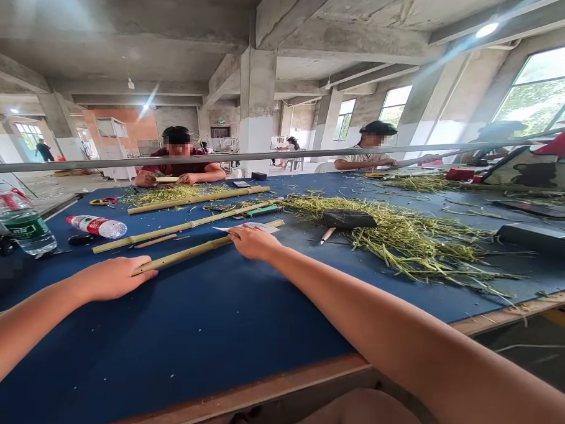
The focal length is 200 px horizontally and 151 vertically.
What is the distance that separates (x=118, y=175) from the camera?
4134 mm

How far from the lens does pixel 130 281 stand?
10.72 inches

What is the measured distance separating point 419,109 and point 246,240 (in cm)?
669.5

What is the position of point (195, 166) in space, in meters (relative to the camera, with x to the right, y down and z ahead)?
(-0.630, -0.453, 1.330)

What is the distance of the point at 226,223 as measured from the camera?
1.966 feet

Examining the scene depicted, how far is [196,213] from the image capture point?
65.8cm

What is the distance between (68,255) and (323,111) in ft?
31.422

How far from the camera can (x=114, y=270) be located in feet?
0.848

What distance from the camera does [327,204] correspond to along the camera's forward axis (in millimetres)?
796

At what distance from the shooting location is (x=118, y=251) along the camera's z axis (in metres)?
0.393

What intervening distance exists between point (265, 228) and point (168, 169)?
3.492 feet

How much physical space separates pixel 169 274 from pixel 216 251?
125 mm

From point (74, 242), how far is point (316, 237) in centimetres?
64.3

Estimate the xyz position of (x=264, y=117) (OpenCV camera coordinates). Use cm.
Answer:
(-33.9, -241.7, 377.5)

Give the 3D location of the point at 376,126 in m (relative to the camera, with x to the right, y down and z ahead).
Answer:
(0.725, -0.939, 1.891)

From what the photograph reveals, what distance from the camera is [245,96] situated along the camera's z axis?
332.7 cm

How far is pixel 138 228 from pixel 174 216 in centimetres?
13.2

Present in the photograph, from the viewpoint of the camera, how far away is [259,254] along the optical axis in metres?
0.379
